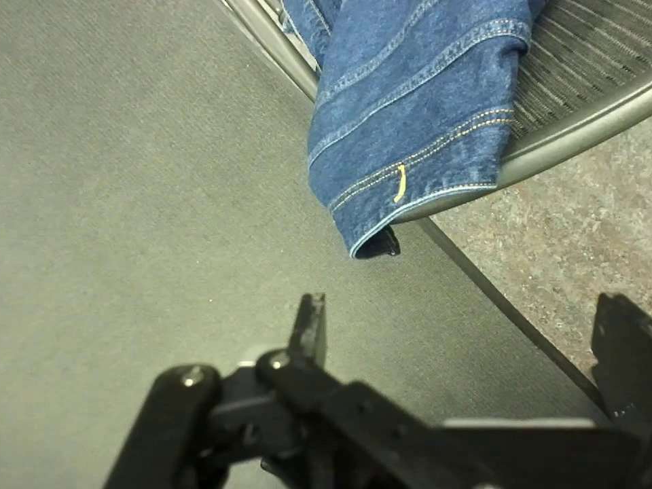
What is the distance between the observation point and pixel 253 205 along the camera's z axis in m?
1.41

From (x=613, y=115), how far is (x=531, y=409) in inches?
49.36

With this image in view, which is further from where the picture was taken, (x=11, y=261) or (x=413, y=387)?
(x=11, y=261)

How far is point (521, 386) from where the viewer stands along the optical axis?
1341mm

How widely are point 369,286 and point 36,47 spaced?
115.4 cm

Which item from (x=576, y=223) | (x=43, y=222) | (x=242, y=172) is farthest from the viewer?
(x=43, y=222)

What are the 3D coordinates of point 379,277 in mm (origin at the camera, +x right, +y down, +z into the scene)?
(150, 91, 1366)

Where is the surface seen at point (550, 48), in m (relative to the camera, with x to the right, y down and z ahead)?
(0.177, -0.154, 0.381)

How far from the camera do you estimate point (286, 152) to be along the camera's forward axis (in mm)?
1337

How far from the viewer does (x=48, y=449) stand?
191.1cm

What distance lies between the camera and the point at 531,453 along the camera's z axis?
0.281 feet

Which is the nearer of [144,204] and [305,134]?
[305,134]

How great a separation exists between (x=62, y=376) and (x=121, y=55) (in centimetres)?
109.6

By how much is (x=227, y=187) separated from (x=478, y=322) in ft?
2.57

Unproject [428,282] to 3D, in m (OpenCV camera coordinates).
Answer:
(0.279, 0.104, 1.333)

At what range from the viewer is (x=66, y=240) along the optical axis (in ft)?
5.24

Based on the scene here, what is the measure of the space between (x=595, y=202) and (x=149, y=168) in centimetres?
119.8

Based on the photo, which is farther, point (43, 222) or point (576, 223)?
point (43, 222)

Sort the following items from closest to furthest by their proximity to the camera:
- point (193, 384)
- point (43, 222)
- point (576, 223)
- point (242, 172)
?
point (193, 384) → point (576, 223) → point (242, 172) → point (43, 222)

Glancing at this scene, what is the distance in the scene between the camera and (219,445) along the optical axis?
0.12 meters

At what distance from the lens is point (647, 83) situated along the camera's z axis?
285mm

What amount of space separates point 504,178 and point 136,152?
132.6 cm

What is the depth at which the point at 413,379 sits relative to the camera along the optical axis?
142.6cm
